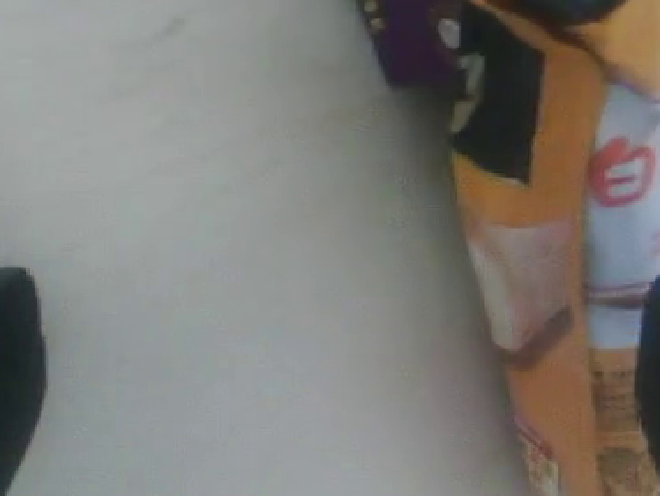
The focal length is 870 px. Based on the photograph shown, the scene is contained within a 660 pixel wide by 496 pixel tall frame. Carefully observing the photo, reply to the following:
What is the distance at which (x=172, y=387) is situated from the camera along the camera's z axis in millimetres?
149

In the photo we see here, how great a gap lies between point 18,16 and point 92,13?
1.1cm

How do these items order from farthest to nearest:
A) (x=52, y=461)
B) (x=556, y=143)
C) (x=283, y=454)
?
(x=283, y=454) > (x=52, y=461) > (x=556, y=143)

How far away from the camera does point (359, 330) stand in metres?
0.170

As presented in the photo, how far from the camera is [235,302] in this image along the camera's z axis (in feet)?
0.506

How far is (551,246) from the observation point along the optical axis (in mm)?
127

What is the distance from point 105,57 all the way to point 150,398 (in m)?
0.056

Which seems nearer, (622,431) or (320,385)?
(622,431)

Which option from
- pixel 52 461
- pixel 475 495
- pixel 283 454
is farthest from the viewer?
pixel 475 495

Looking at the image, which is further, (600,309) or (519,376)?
(519,376)

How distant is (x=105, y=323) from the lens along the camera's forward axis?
0.465 ft

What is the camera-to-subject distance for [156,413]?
14.8 cm

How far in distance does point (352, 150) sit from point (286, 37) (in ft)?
0.083

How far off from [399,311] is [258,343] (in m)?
0.032

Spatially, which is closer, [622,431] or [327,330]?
[622,431]

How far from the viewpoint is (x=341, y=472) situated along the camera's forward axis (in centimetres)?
17.1

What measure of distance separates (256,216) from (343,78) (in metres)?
0.031

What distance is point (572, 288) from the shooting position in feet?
0.422

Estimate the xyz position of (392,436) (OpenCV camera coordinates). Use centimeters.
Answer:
(1.3, 3.7, 17.7)

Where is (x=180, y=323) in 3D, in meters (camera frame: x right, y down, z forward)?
(-0.025, 0.012, 0.149)

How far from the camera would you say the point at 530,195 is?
12.3 cm

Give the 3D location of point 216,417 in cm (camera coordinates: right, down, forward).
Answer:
(-1.9, 2.9, 15.5)

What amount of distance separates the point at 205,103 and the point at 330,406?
0.203 feet
